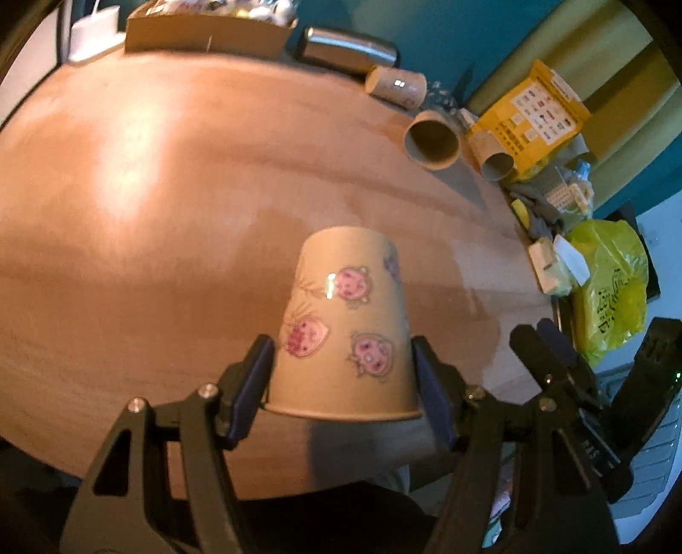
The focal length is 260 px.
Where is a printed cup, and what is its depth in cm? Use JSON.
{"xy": [344, 353], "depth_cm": 9.0}
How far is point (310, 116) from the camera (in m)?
0.254
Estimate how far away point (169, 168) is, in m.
0.159
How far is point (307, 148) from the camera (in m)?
0.230
